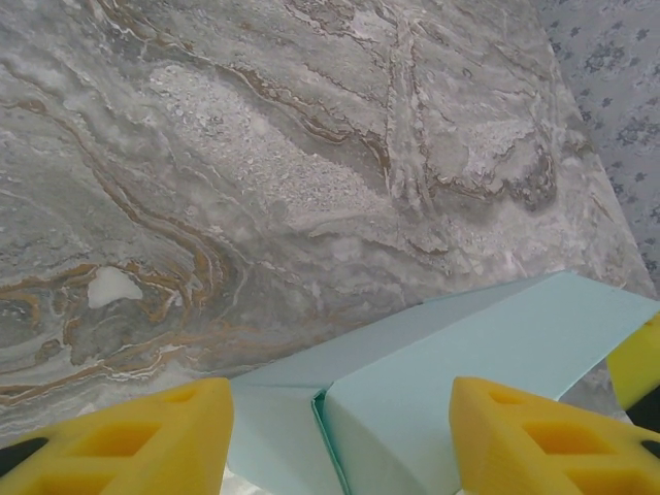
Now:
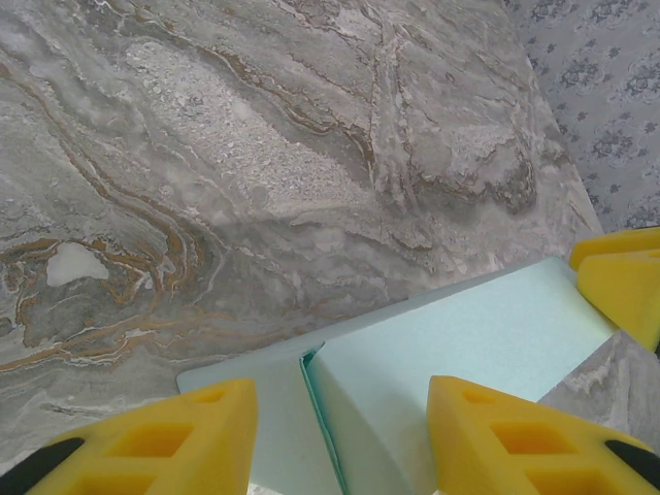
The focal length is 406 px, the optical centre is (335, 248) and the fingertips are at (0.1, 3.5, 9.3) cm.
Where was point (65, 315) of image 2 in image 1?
[106, 334]
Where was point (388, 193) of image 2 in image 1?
[404, 198]
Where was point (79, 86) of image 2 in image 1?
[108, 115]
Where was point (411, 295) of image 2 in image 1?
[427, 299]
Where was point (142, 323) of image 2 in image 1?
[174, 338]
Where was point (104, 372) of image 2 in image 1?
[142, 386]
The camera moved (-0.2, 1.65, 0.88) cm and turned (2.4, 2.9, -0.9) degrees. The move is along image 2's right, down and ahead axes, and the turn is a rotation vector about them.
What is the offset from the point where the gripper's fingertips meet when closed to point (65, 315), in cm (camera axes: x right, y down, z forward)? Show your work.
Match in image 1: (106, 334)
Lens distortion: small
Corrected for the turn = (106, 334) rotated by (-2.4, -2.9, 0.9) degrees = (74, 351)
Shift in y = 351 − 315 = 36 px
Pixels from centre = 351 − 248 = 103 px
Depth = (focal length × move down − pixels from centre × move ahead) / shift = (406 × 1.65 − 103 × 0.88) / 36 = (669.9 − 90.64) / 36 = 579.26 / 36 = 16.1 cm
Right of the camera = (x − centre x) × depth / focal length = (65 − 335) × 16.1 / 406 = -10.7 cm
Down from the camera = (y − centre y) × depth / focal length = (315 − 248) × 16.1 / 406 = 2.7 cm
Offset = (right, down, depth) − fingertips = (-10.7, 2.7, 16.1) − (0.1, 3.5, 9.3) = (-10.8, -0.8, 6.8) cm
Between the fingers? no
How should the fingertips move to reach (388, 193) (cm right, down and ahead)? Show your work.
Match in image 1: (404, 198)
Lens distortion: small
Corrected for the turn = (404, 198) rotated by (-2.4, -2.9, 0.9) degrees = (383, 216)
Shift in y = 216 − 193 = 23 px
Pixels from centre = 216 − 248 = -32 px
Depth = (focal length × move down − pixels from centre × move ahead) / shift = (406 × 1.65 − (-32) × 0.88) / 23 = (669.9 − (-28.16)) / 23 = 698.06 / 23 = 30.4 cm
Right of the camera = (x − centre x) × depth / focal length = (388 − 335) × 30.4 / 406 = 4.0 cm
Down from the camera = (y − centre y) × depth / focal length = (193 − 248) × 30.4 / 406 = -4.1 cm
Offset = (right, down, depth) − fingertips = (4.0, -4.1, 30.4) − (0.1, 3.5, 9.3) = (3.9, -7.6, 21.1) cm
Between the fingers? no
